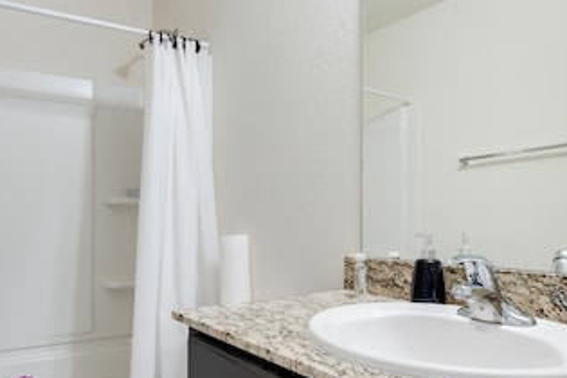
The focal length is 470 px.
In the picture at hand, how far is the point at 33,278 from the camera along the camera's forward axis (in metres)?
2.33

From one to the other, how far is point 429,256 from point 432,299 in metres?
0.11

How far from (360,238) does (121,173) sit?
170 cm

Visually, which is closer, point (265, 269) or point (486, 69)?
point (486, 69)

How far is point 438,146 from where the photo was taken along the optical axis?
4.10 ft

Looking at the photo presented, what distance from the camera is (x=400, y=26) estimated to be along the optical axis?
137cm

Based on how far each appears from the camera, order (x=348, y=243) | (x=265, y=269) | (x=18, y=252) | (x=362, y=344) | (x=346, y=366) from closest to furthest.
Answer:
(x=346, y=366) < (x=362, y=344) < (x=348, y=243) < (x=265, y=269) < (x=18, y=252)

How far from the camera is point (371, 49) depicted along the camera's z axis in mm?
1437

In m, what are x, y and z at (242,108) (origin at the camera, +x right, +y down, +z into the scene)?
(-0.17, -0.32, 1.97)

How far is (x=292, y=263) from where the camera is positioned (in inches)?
65.6

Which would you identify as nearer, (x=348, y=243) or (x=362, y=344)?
(x=362, y=344)

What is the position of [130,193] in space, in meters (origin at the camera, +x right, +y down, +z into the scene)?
(-0.88, 0.04, 2.65)

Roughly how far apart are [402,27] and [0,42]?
2.09 m

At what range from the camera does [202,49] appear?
214 centimetres

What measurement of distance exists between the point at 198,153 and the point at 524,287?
1.39 m

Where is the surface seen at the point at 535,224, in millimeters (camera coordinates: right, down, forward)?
(555, 83, 1043)

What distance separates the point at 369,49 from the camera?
4.73 feet

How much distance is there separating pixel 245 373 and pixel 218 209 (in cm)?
131

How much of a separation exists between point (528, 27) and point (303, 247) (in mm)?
908

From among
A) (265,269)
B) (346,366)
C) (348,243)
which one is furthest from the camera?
(265,269)

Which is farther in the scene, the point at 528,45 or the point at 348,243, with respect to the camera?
the point at 348,243

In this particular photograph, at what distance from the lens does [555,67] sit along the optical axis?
1.04 meters

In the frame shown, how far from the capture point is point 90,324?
2447mm
